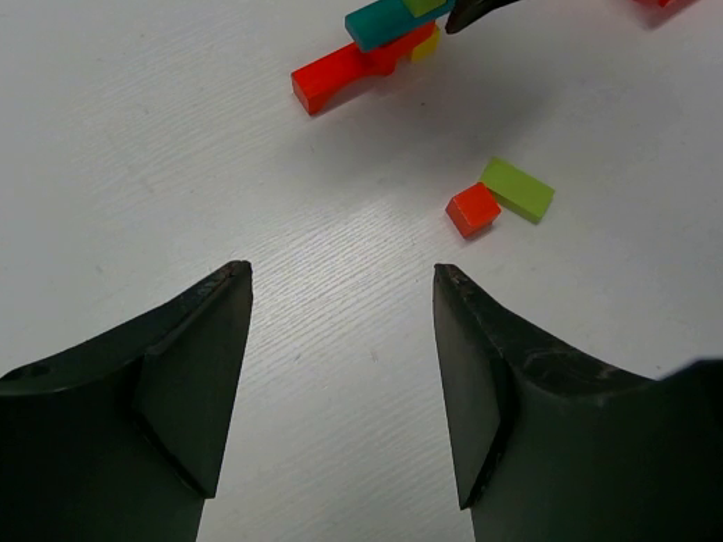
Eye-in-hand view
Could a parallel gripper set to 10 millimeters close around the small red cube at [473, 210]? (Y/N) N
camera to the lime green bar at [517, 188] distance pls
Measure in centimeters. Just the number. 38.1
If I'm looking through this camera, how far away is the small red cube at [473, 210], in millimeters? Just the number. 361
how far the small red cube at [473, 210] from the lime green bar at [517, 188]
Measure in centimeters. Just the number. 4.4
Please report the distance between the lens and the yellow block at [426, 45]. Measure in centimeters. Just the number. 41.1
